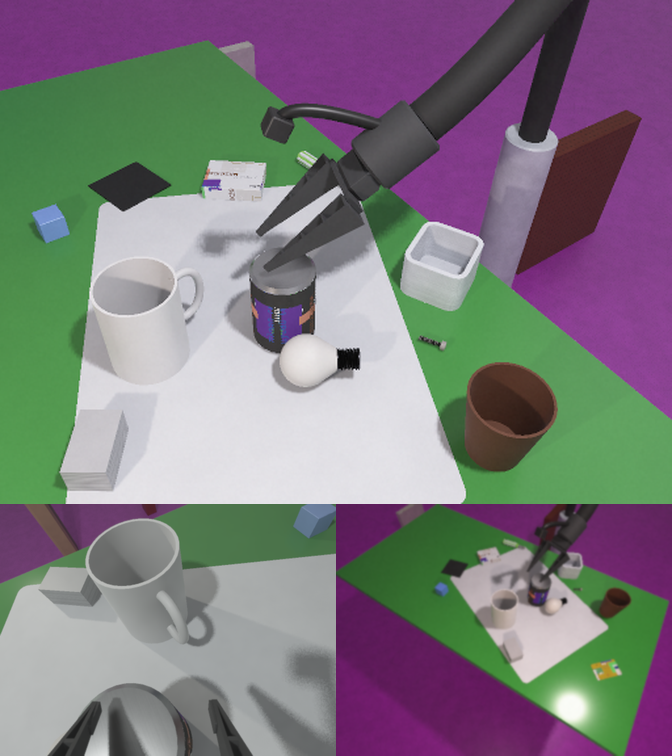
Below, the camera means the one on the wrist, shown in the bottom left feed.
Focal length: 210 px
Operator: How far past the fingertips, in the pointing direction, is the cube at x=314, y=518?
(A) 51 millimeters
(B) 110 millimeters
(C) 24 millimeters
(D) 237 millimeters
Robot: D
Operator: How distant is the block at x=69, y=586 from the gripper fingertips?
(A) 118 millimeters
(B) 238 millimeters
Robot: B
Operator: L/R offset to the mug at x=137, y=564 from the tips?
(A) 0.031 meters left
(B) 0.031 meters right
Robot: A
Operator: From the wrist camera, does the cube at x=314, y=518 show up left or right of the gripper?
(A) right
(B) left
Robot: A
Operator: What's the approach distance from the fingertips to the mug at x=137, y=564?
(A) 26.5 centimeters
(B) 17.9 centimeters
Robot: B
